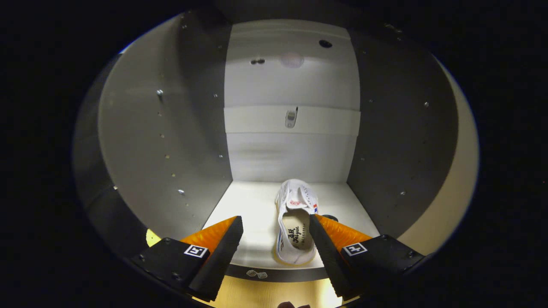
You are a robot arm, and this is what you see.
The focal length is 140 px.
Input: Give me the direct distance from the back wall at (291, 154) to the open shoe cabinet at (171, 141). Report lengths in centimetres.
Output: ~27.9 cm
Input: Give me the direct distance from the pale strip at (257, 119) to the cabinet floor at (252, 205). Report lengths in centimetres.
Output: ~23.2 cm
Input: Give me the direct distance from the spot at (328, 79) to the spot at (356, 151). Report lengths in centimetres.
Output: ~22.8 cm
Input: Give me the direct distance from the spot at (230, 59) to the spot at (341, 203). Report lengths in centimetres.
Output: ~50.5 cm
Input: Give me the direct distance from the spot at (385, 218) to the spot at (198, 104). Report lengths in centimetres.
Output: ~43.1 cm
